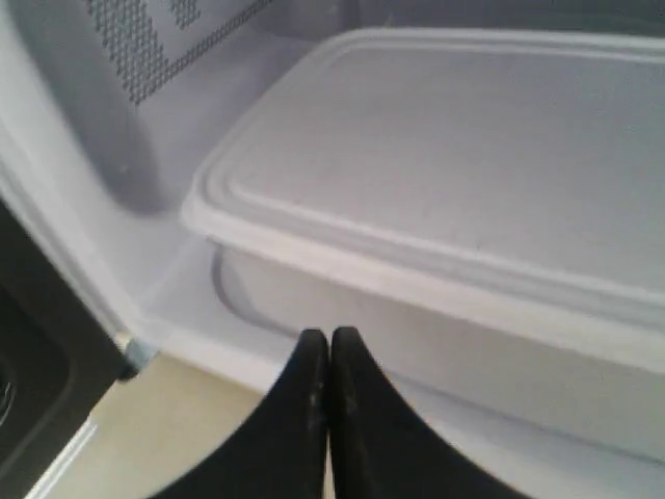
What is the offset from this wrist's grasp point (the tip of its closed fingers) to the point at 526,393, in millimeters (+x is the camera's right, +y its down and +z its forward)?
(66, 23, 51)

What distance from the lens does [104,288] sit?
22.9 cm

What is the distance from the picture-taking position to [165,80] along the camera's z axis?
26.6 centimetres

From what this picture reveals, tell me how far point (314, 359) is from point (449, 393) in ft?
0.319

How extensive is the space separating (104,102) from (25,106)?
0.049m

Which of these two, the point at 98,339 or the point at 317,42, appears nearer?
the point at 98,339

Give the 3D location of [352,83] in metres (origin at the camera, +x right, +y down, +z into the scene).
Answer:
(0.009, -0.060, 0.213)

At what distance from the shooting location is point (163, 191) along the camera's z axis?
0.257m

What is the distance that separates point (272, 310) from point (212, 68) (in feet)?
0.500

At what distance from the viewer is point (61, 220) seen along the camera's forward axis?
20.4 centimetres

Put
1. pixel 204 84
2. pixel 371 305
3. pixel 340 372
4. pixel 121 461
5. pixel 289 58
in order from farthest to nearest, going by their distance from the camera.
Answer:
pixel 289 58 → pixel 204 84 → pixel 121 461 → pixel 371 305 → pixel 340 372

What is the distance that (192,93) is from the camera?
282 mm

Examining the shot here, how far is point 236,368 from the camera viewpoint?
227 mm

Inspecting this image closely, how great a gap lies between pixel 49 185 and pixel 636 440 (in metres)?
0.216

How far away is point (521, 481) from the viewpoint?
0.165 metres

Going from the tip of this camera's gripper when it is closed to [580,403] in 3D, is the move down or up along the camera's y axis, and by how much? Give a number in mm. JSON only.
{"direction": "down", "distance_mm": 24}

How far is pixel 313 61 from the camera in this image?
0.232m

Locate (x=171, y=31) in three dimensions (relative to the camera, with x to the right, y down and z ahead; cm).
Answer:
(-8.2, -10.2, 26.6)

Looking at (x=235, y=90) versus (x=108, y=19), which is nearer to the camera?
(x=108, y=19)

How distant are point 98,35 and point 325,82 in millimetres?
103

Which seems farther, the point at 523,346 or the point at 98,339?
the point at 98,339

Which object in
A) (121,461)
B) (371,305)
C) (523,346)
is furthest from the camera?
(121,461)

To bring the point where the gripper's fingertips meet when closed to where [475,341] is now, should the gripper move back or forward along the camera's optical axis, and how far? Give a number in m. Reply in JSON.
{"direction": "forward", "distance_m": 0.067}

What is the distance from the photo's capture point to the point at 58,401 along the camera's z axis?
0.754ft

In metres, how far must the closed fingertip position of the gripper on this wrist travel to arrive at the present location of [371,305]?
0.089

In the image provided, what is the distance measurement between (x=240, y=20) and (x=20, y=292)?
0.641 feet

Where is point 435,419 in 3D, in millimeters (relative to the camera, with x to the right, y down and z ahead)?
(36, 65, 175)
